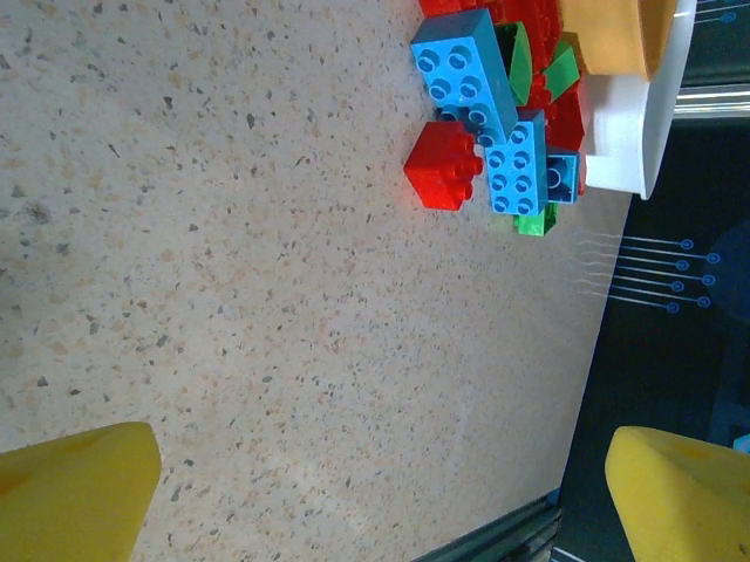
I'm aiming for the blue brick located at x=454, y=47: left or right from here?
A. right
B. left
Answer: A.
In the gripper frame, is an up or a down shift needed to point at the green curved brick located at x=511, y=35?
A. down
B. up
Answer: B.
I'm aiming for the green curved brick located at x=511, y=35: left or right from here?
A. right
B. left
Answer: A.
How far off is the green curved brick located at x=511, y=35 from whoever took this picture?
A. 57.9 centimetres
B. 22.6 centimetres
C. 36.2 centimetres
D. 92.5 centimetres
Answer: B.
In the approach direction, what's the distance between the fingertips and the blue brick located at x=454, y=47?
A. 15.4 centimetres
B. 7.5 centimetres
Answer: A.
